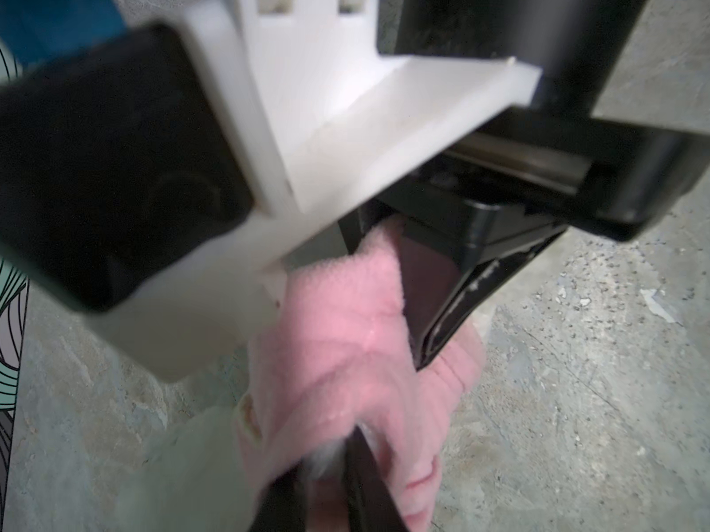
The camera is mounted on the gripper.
Input: Give me the depth of the pink shirt at [336, 367]. Reply in plain English.
Output: The pink shirt at [336, 367] sits about 8.6 cm away.
Input: So is point [668, 418] further from the camera than 10 cm, would you say? Yes or no?
Output: Yes
Input: Say how far the pink shirt at [336, 367] is from point [638, 451]. Reply in plain English.
Output: Somewhere around 22.0 cm.
Input: Depth to point [456, 246], please. Reply in plain English.
Output: Roughly 7.6 cm from the viewpoint.
Input: Checking: how far is point [638, 451] from my camera right now? Reply in plain English.
Output: Looks like 19.5 cm.
Input: the depth at point [470, 53]? Reply in plain English.
Output: The camera is 7.0 cm from point [470, 53].
Input: Depth reading at point [507, 482]? Reply in plain English.
Output: 20.9 cm or so.
